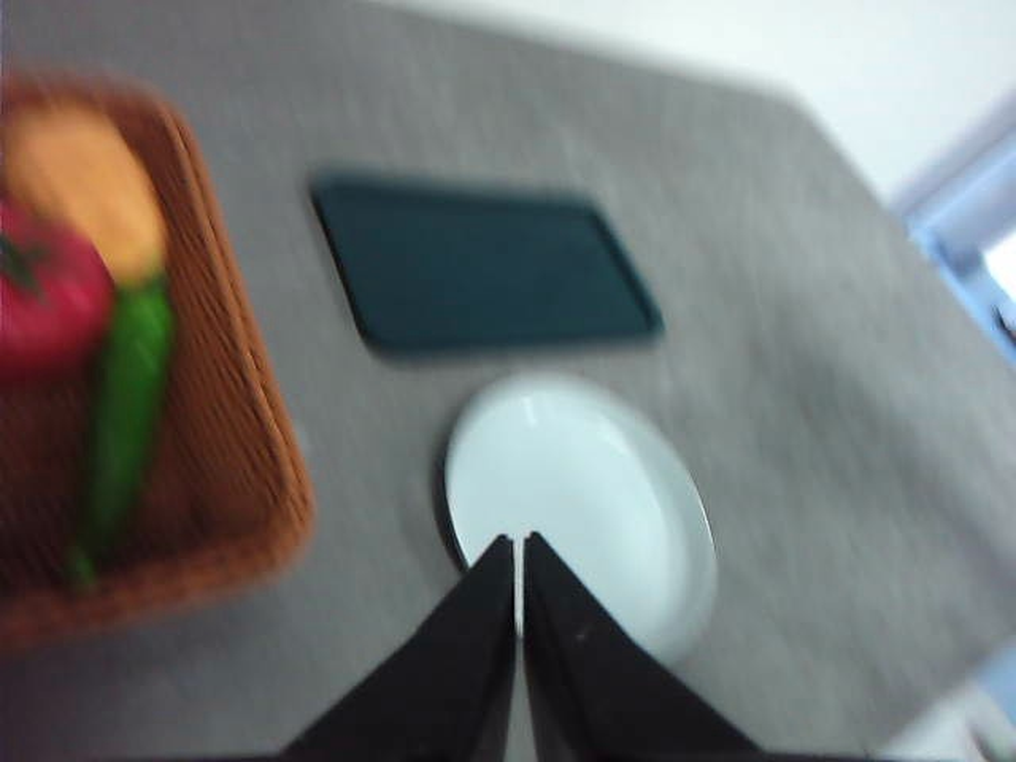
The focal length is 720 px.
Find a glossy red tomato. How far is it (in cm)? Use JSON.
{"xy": [54, 278], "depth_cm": 29.5}
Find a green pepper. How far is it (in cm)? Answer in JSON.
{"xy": [138, 340], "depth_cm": 33.3}
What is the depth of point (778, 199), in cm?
86.6
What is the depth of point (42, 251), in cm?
29.8
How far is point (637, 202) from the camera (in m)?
0.704
